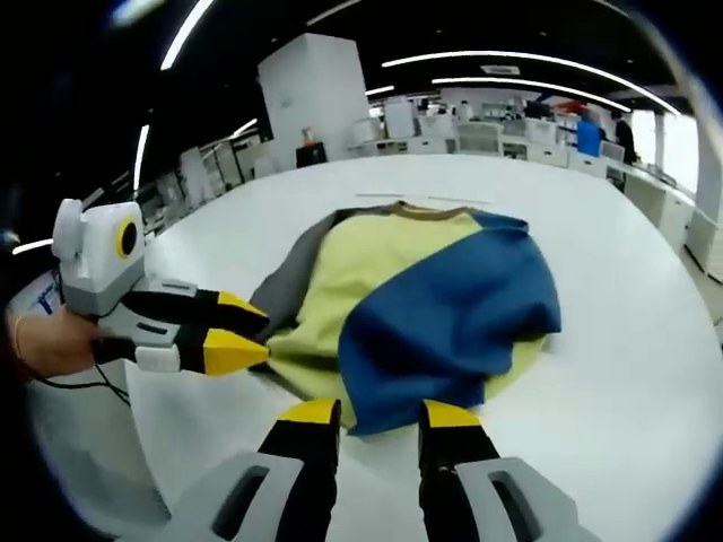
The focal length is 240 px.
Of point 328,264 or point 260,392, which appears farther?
point 328,264

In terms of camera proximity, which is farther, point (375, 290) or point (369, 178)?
point (369, 178)

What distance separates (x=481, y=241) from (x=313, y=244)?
0.193 metres

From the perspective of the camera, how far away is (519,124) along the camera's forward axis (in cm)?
351.2

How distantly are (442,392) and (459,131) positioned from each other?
2.332 m

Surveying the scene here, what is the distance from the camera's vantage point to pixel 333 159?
2585 mm

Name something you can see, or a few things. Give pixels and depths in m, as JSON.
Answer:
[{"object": "garment", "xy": [429, 294], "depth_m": 0.145}]

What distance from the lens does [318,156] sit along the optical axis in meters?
2.427

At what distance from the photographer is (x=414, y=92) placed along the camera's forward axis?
13.681 ft

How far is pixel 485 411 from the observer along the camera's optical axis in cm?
11.9

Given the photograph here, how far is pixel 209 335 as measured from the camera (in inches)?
4.93

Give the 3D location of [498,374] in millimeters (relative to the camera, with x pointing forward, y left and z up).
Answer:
(131, -78, -53)

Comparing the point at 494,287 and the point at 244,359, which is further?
the point at 494,287

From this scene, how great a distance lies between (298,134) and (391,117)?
125.7cm

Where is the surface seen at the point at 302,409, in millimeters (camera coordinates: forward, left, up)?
(93, 32, -52)

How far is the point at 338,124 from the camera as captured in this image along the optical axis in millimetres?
2371

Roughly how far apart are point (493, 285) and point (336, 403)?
131 millimetres

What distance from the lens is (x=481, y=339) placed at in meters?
0.140
